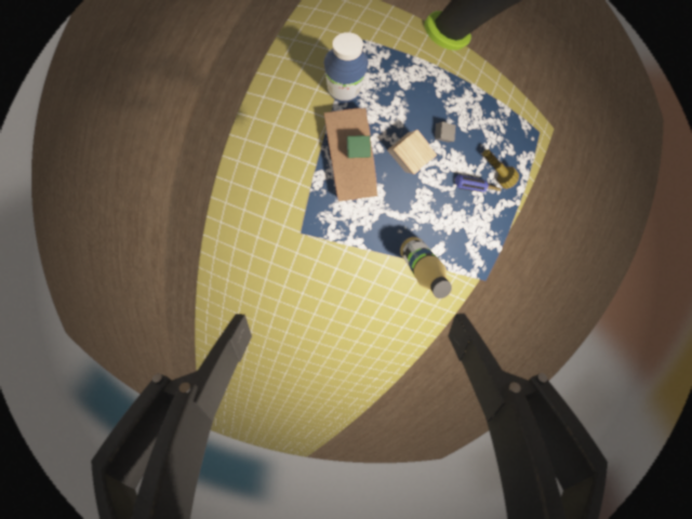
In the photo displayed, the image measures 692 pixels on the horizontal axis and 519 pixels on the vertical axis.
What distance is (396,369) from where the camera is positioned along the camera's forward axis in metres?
0.592

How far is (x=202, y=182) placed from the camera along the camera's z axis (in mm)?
1157

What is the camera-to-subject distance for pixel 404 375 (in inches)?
75.92

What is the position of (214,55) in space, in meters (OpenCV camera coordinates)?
(-0.785, -1.217, 0.816)

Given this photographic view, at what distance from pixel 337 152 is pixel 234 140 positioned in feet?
0.641

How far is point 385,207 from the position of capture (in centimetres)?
40.1

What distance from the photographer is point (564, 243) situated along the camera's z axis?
140.3 cm

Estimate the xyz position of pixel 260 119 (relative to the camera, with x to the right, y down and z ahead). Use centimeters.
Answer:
(-14.9, -24.2, 32.6)

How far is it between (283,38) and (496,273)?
1.830 m

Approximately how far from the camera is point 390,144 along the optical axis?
354 millimetres

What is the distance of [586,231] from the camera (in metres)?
1.355

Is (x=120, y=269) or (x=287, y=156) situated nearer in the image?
(x=287, y=156)

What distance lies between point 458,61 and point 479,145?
176 millimetres

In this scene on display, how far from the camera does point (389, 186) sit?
38.5cm

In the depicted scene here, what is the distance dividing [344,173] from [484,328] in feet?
6.593

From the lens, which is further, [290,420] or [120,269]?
[120,269]

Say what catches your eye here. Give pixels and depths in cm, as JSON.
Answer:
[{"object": "screwdriver", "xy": [474, 184], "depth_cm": 35.8}, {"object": "cube", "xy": [359, 146], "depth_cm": 29.2}, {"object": "box", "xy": [345, 169], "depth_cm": 33.4}, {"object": "bottle", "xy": [426, 267], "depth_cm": 32.8}, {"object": "bolt", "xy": [505, 174], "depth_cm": 34.2}, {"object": "block", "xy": [412, 151], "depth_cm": 31.4}]

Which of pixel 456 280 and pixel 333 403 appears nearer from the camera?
pixel 456 280
